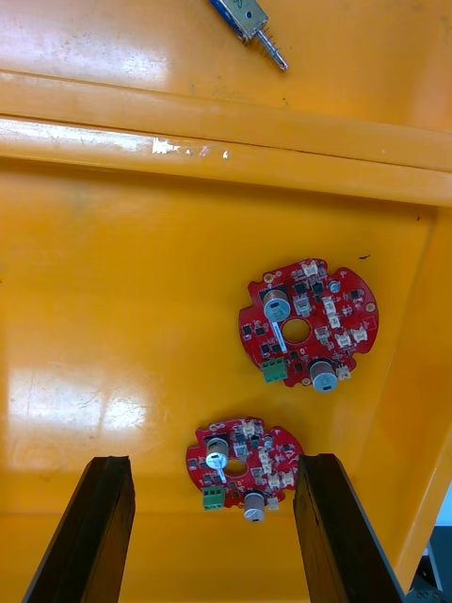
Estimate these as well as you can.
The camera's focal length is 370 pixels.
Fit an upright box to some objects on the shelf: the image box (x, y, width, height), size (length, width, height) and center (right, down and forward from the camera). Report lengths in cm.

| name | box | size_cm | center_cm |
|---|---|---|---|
| red circuit board | [239, 258, 140, 129] | [8.8, 8.8, 1.9] | [5.4, 1.7, 24.8] |
| red circuit board | [186, 417, 116, 91] | [8.6, 8.0, 1.5] | [1.4, 12.5, 28.7] |

